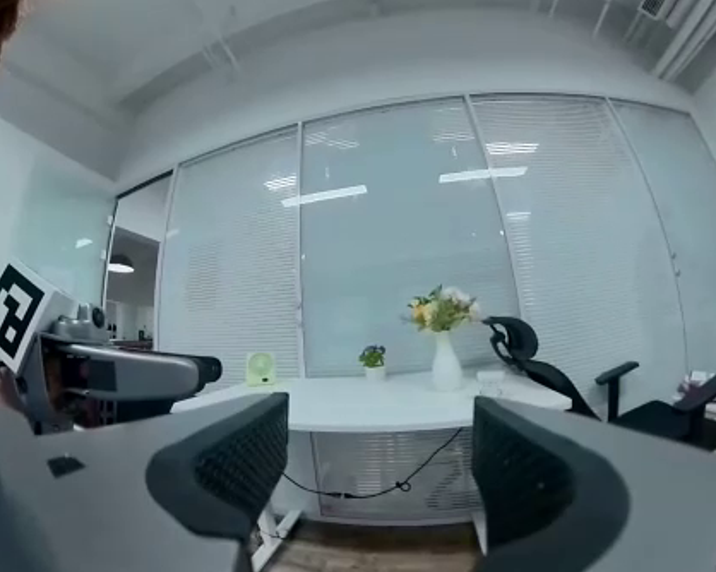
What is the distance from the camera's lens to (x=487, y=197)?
1208 millimetres

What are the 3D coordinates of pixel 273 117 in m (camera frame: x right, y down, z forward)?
(-0.617, -1.190, 1.599)

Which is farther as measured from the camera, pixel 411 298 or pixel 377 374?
pixel 411 298

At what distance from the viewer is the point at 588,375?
3.143 feet

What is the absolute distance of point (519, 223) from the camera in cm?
115.1

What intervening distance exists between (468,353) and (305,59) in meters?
2.393

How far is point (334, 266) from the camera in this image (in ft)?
4.346

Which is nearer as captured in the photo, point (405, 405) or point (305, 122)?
point (405, 405)

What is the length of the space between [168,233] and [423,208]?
178.1cm

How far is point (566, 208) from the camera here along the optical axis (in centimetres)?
110.3

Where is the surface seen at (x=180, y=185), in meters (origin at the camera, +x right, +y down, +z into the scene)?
(-1.387, -0.762, 1.729)

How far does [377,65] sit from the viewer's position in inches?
58.61

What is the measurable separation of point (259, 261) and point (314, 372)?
2.264 ft

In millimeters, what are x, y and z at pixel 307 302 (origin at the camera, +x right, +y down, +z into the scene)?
(-261, 85, 1326)

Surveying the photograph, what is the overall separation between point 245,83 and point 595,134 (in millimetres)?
2646

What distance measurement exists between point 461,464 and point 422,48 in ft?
8.712

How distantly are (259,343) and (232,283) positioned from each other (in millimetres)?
400

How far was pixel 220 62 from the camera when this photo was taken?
171.4cm

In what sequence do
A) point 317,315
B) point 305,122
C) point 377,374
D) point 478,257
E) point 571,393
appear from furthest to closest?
1. point 305,122
2. point 317,315
3. point 478,257
4. point 377,374
5. point 571,393

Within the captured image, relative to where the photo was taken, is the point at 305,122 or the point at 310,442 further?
the point at 305,122

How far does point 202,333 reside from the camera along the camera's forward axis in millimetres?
1454

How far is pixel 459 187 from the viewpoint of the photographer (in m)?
1.249

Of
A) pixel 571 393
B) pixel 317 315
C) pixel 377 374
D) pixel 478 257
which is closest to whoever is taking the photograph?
pixel 571 393
